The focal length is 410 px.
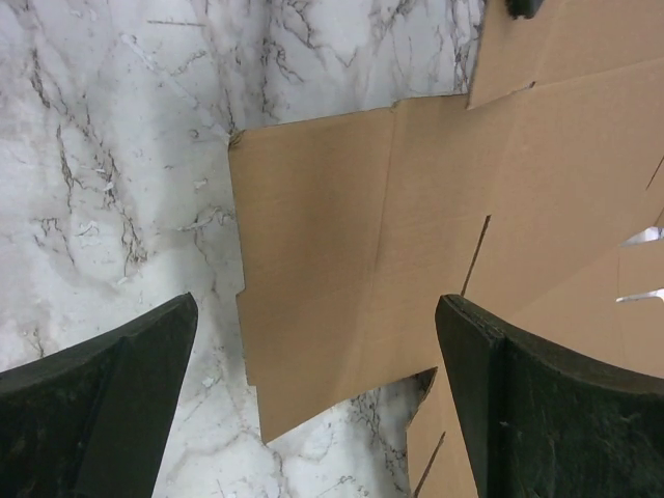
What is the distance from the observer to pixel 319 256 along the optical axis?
0.158 meters

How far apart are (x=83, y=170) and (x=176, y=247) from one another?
66 millimetres

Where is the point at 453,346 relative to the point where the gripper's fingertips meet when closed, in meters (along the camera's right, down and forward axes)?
(0.045, 0.012, -0.018)

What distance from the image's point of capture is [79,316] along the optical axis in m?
0.232

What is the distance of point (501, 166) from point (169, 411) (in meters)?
0.164

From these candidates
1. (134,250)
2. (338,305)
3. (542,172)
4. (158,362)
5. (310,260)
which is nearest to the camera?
(158,362)

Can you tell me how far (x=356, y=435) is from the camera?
0.307 metres

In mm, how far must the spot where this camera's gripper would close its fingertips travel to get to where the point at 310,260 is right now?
17

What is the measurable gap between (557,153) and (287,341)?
0.167 m

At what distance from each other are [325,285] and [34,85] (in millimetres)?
194

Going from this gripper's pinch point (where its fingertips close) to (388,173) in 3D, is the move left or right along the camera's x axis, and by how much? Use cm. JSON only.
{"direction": "right", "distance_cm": 2.7}

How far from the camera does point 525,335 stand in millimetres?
103

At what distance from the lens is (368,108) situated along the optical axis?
0.292m

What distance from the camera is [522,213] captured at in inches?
8.66

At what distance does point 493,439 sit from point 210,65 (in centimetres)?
24.9

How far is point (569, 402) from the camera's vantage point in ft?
0.223

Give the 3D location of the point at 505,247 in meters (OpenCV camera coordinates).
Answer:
(0.094, -0.002, 0.224)

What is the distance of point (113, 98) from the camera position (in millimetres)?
232

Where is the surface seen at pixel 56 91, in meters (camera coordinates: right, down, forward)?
(-0.152, -0.087, 0.221)

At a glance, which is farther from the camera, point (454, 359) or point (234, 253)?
point (234, 253)

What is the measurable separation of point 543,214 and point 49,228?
0.281m

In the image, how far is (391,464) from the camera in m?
0.321

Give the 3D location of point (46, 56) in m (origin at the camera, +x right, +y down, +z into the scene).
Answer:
(-0.156, -0.105, 0.218)

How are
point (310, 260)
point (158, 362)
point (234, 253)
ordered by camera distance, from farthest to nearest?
point (234, 253), point (310, 260), point (158, 362)

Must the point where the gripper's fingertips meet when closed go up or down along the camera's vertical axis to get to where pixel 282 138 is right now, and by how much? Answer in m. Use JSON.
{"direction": "up", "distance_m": 0.053}

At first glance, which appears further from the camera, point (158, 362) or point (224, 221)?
point (224, 221)

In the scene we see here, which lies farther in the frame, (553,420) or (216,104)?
(216,104)
